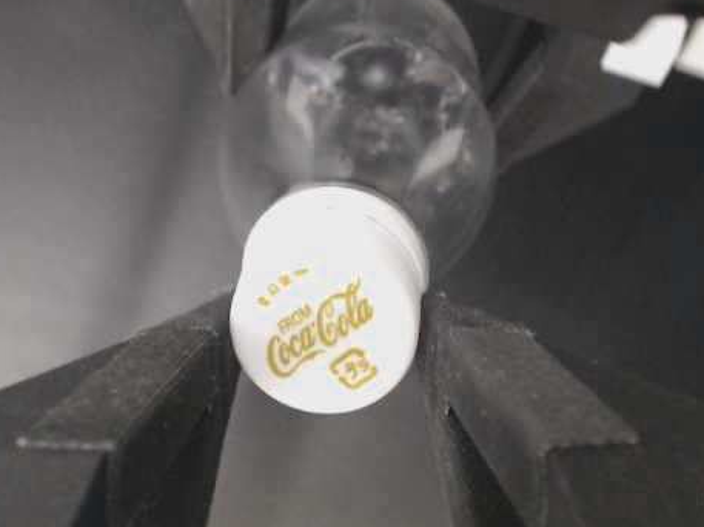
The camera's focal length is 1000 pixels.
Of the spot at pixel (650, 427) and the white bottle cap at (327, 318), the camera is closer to the spot at pixel (650, 427).
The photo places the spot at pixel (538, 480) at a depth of 4 in.
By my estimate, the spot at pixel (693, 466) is 3 in from the camera.
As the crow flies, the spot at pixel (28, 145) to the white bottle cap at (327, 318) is 9 in.
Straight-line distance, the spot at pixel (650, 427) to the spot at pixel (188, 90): 10 in.
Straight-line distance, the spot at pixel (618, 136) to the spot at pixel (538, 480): 10 in.
